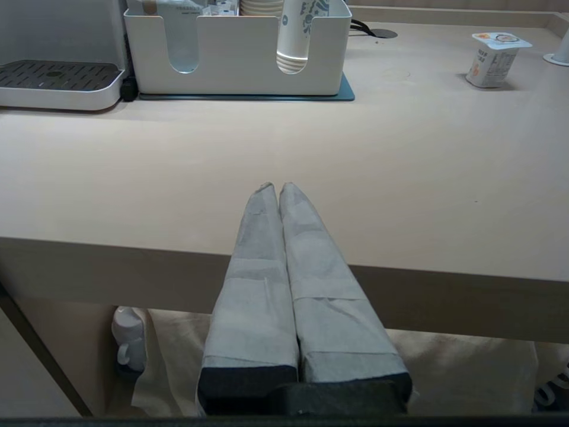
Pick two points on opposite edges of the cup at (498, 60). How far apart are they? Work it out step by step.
Actual size ≈ 7.8 cm
Opposite edges: (494, 87), (503, 32)
Size in pixels = √((503 − 494)² + (87 − 32)²) = 56 px
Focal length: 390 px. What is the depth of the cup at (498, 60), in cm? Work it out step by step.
Depth = focal length × actual size / size in pixels = 390 × 7.8 / 56 = 54.3 cm
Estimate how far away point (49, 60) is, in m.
0.564
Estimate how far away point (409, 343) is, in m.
0.619
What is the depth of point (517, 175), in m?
0.408
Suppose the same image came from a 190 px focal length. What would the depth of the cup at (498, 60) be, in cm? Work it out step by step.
Depth = focal length × actual size / size in pixels = 190 × 7.8 / 56 = 26.5 cm
